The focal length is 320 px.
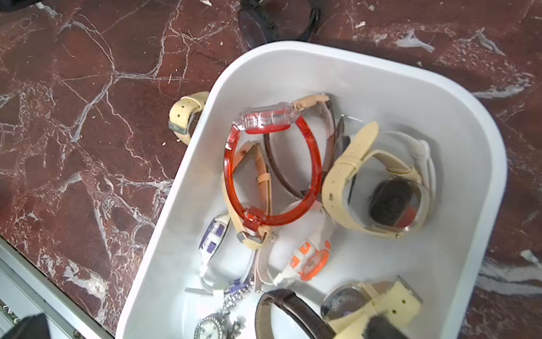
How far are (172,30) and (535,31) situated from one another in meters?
0.28

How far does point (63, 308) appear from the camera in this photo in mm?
279

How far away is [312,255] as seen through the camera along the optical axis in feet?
0.74

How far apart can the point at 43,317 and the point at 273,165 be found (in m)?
0.18

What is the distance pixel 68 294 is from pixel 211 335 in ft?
0.49

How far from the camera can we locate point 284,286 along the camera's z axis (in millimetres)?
248

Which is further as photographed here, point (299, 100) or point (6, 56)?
point (6, 56)

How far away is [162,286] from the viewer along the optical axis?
0.22 m

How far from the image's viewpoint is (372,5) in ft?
0.91

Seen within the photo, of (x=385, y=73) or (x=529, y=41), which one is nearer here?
(x=385, y=73)

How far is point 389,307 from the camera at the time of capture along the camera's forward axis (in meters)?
0.19

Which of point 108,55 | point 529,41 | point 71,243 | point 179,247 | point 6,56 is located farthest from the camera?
point 6,56

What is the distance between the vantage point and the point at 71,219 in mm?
294

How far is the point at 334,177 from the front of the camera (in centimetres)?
20.4

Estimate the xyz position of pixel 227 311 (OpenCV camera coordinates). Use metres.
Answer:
(-0.036, 0.100, 0.252)

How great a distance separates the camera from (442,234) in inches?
9.25

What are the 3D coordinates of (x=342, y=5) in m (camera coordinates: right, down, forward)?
(0.056, -0.128, 0.282)

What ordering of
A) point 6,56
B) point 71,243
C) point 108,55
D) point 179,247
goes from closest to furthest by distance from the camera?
point 179,247, point 71,243, point 108,55, point 6,56

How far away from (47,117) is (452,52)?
1.245 feet

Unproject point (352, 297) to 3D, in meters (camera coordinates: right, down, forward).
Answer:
(0.050, 0.079, 0.241)

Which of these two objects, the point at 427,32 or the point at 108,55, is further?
the point at 108,55

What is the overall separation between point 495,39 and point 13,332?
1.026ft

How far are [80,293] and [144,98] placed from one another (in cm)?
18.3
